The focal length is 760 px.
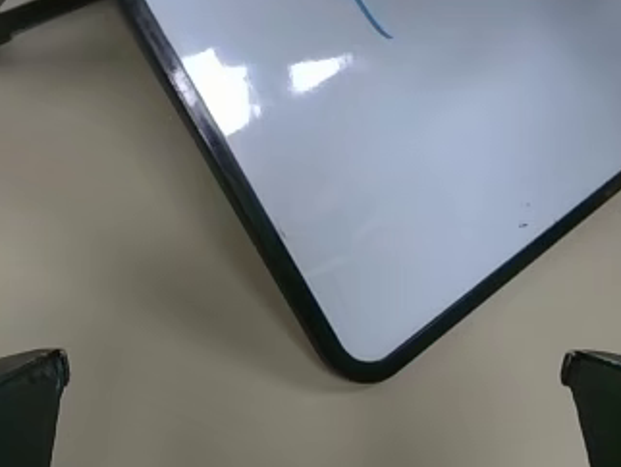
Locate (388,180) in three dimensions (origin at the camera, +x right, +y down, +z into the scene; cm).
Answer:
(1.7, -1.2, 17.6)

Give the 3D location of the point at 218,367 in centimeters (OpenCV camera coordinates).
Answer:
(-2.0, 3.0, 16.4)

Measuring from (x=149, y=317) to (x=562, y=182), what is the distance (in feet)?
0.37

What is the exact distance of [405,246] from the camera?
17.6 centimetres

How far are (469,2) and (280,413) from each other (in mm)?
111

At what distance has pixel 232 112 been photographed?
15.9cm

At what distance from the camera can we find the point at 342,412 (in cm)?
16.7

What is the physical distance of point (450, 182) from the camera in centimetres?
18.6

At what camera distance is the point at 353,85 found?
0.574ft

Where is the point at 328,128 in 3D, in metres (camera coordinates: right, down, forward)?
(0.004, -0.023, 0.170)

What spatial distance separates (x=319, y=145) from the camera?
0.17 m

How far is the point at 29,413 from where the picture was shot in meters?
0.08

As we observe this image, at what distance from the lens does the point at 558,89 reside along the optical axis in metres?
0.21

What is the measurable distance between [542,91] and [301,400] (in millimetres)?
104

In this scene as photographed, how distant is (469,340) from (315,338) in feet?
0.15

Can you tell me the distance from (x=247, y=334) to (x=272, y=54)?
0.201 feet

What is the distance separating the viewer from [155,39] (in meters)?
0.15

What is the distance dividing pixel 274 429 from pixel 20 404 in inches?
3.41
